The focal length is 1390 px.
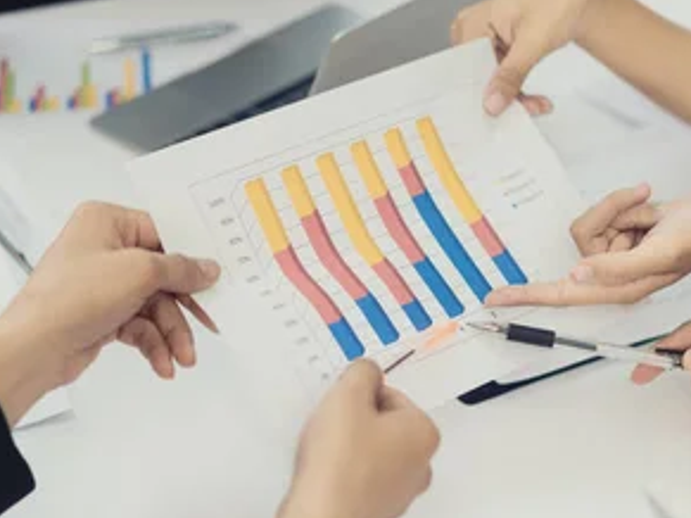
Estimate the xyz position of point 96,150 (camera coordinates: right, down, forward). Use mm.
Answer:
(-237, -103, 1341)

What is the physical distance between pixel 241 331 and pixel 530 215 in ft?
0.81

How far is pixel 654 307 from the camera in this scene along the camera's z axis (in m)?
1.10

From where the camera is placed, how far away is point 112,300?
0.96 meters

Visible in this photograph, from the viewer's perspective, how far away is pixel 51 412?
1.05 m

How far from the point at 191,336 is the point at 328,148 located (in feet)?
0.57

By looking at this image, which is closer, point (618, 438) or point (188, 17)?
point (618, 438)

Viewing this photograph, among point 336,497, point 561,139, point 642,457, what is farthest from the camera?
point 561,139

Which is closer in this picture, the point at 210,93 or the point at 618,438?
the point at 618,438

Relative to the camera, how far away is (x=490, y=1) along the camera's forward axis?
117cm

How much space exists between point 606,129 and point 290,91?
0.31 m

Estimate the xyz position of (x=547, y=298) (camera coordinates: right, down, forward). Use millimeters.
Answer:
(145, 28, 998)

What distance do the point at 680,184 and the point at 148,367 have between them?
0.51 m

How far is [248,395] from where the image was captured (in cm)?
97

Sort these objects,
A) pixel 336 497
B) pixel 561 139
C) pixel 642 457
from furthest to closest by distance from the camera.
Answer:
1. pixel 561 139
2. pixel 642 457
3. pixel 336 497

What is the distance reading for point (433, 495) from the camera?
981mm

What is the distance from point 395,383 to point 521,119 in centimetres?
26

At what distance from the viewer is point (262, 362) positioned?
96 centimetres

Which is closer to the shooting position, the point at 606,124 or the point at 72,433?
the point at 72,433

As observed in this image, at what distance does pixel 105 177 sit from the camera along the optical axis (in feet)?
4.28

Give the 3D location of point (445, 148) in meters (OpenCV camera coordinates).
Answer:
(0.08, -0.08, 1.07)

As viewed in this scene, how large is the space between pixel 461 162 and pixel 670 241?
170mm

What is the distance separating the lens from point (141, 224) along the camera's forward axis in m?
1.03
